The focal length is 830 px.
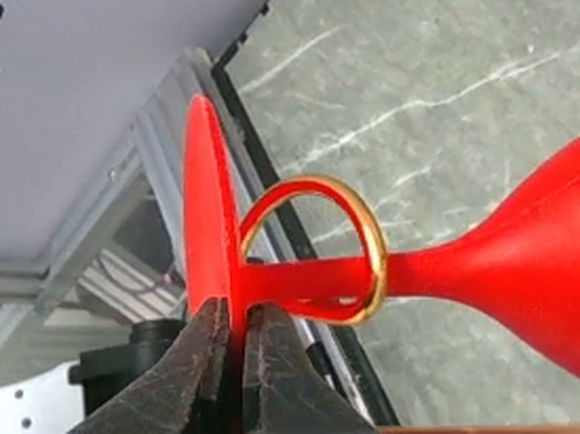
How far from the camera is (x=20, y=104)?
65.5 centimetres

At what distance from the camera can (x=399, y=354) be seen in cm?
49.6

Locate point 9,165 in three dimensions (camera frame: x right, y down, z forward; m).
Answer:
(-0.241, -0.044, 0.708)

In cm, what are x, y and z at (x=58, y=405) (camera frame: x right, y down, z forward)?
(-12.9, 10.5, 45.9)

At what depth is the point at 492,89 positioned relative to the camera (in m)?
0.47

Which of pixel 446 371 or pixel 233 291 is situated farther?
pixel 446 371

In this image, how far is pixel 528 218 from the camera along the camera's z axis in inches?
6.74

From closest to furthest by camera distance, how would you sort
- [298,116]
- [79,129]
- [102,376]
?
[102,376] → [298,116] → [79,129]

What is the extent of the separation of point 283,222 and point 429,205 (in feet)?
0.41

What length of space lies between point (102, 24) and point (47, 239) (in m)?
0.27

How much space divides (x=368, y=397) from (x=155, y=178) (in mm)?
281

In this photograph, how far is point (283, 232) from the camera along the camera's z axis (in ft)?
1.91

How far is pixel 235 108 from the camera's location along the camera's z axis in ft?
2.09

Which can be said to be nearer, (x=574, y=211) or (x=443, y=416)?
(x=574, y=211)

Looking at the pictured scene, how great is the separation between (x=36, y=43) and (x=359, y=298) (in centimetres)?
50.8

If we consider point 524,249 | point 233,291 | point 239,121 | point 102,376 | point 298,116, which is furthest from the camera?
point 239,121

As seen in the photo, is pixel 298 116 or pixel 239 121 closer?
pixel 298 116

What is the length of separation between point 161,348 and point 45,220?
381mm

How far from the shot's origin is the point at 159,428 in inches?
3.47

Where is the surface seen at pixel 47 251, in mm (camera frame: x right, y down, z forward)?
(-241, 34, 819)

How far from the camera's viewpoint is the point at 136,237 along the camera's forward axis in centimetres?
76.5

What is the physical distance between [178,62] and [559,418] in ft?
1.38

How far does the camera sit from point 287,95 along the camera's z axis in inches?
23.33
